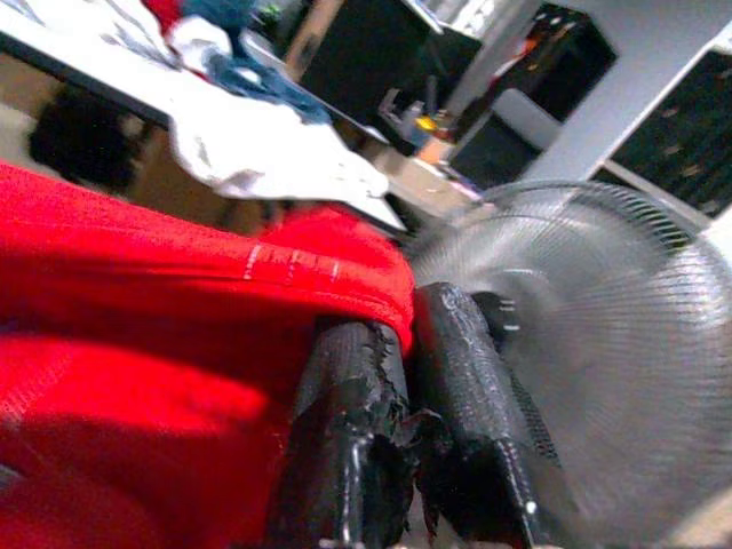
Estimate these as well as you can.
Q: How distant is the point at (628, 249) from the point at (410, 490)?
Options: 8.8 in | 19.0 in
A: 19.0 in
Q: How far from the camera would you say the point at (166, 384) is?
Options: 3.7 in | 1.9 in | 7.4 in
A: 3.7 in
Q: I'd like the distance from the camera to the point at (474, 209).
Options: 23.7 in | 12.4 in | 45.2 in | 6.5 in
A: 23.7 in
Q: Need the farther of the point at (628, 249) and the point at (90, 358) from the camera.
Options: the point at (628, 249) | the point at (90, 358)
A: the point at (628, 249)
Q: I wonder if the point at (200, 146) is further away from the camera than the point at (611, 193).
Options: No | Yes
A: Yes
